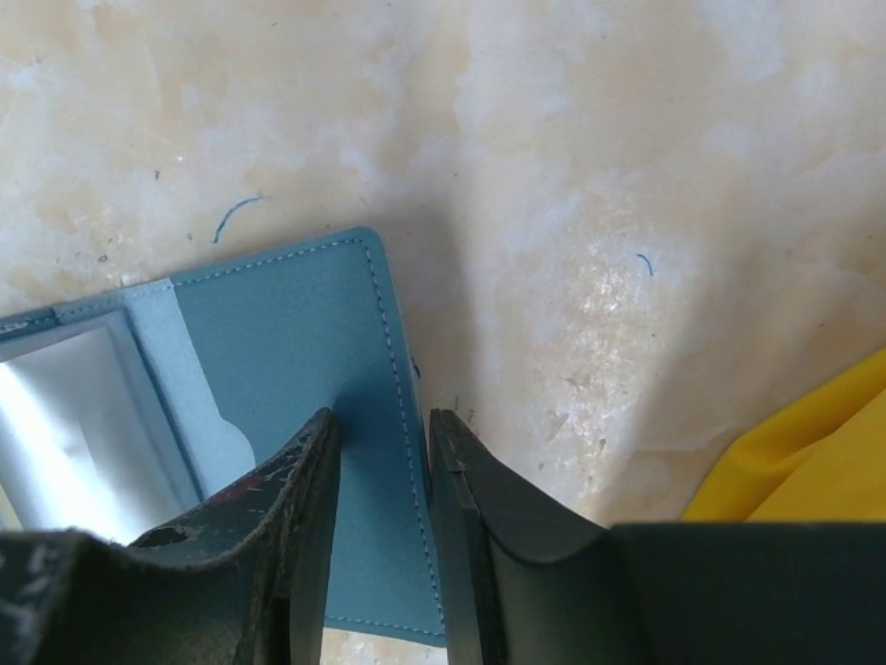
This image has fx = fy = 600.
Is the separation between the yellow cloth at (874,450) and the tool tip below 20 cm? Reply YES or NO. YES
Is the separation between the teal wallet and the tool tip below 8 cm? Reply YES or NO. YES
